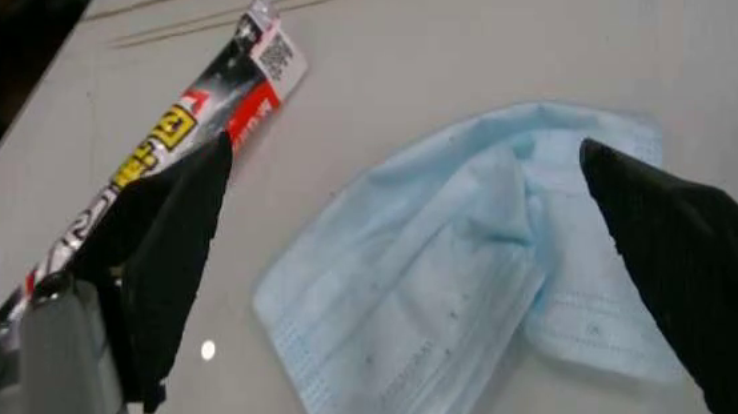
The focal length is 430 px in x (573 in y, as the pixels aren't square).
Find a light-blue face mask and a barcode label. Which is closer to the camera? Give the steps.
Light-blue face mask: pixel (392, 309), depth: about 16.3 cm
Barcode label: pixel (281, 63), depth: about 22.9 cm
Compare the depths: 16.3 < 22.9
Closer to the camera: light-blue face mask
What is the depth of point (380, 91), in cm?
21.7
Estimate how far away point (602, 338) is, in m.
0.141
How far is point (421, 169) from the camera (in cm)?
18.7
